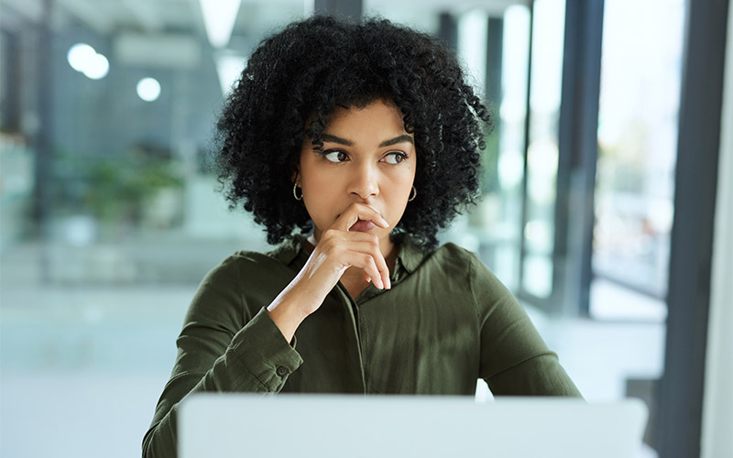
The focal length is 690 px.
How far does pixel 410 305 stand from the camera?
1.27 meters

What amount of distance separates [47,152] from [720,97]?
285cm

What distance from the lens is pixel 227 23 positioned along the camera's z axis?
10.4ft

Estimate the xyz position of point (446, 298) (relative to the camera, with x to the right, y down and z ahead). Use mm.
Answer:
(150, 129, 1282)

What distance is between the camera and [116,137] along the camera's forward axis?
316cm

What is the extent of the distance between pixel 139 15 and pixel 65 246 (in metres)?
1.12

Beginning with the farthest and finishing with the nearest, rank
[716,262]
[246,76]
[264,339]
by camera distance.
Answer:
[716,262] > [246,76] > [264,339]

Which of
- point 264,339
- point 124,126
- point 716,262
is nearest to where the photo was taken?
point 264,339

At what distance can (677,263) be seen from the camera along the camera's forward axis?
2684 mm

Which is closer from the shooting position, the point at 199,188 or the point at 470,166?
the point at 470,166

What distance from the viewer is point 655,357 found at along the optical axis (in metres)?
3.48

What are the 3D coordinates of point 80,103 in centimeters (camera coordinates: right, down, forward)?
(-130, -57, 311)

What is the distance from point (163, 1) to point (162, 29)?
130mm

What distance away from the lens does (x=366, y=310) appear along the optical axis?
4.11ft

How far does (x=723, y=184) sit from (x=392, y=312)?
1.87 metres

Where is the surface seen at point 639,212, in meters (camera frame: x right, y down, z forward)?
(1.36, -0.08, 3.41)

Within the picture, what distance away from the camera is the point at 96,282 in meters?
3.22

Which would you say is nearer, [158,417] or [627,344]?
[158,417]

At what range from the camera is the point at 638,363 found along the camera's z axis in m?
3.45

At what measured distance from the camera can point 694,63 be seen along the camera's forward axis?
2615 millimetres

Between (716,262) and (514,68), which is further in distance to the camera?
(514,68)

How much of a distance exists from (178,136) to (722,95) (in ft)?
7.54

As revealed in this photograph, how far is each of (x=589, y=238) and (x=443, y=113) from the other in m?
2.30
